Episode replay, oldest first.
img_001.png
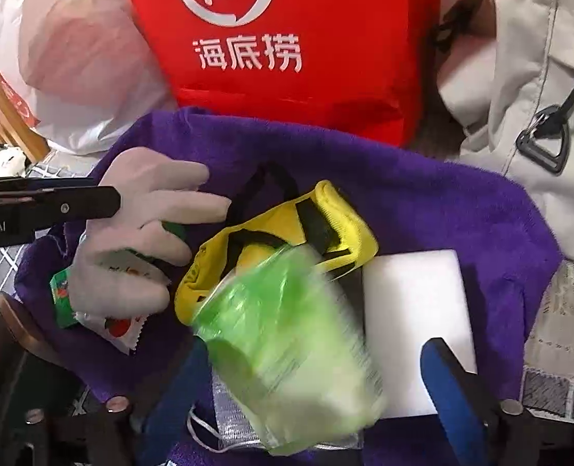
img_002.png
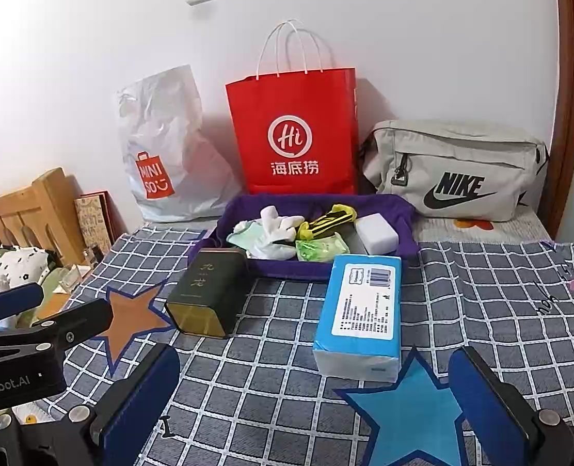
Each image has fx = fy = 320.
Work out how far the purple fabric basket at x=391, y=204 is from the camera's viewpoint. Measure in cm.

56.4 cm

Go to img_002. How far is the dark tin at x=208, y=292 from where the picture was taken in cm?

38.6 cm

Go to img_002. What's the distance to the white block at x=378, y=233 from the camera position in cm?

49.0 cm

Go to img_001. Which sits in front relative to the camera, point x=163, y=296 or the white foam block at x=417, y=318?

The white foam block at x=417, y=318

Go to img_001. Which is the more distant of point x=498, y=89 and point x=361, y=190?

Point x=361, y=190

